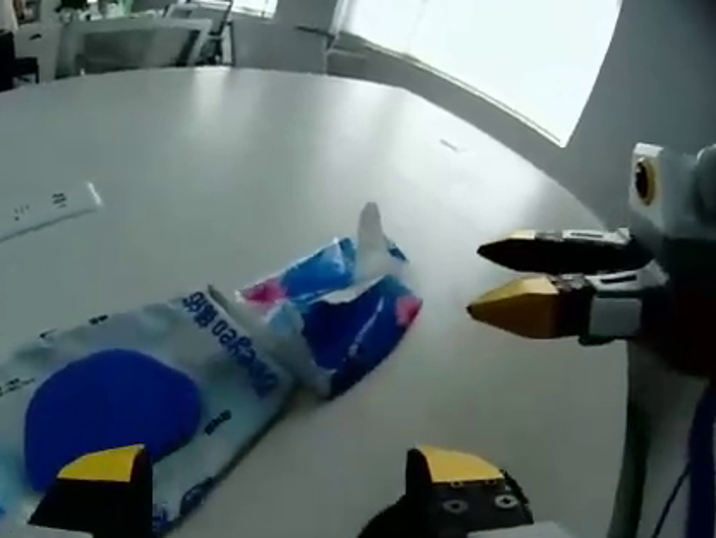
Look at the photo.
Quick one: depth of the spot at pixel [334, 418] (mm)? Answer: 223 millimeters, roughly.
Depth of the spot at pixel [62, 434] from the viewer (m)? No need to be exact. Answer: Approximately 0.14 meters.
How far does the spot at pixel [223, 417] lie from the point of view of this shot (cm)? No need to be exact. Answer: 19 centimeters, roughly.
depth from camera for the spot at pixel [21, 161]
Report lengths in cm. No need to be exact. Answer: About 30 centimeters from the camera.
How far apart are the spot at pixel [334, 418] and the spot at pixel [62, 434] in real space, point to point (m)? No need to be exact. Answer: 0.17 meters
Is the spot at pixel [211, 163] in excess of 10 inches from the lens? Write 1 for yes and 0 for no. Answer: 1
